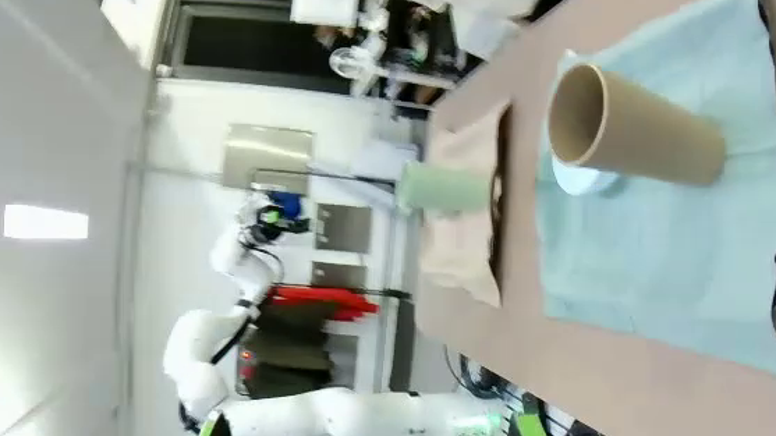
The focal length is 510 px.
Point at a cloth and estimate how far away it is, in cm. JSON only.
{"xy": [652, 258], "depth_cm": 46.6}
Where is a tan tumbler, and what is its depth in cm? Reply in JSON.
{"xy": [609, 124], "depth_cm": 33.1}
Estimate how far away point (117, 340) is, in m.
3.850
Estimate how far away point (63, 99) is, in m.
2.548
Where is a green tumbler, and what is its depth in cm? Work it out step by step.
Position in the image: (435, 188)
Edge pixels: (442, 210), (445, 167)
Size in the image = sqrt((445 - 442)**2 + (210 - 167)**2) = 43 px
Physical size ~ 7.8 cm
Depth = focal length * physical size / size in the image = 510 * 7.8 / 43 = 92.5 cm
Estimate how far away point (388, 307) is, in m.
4.640
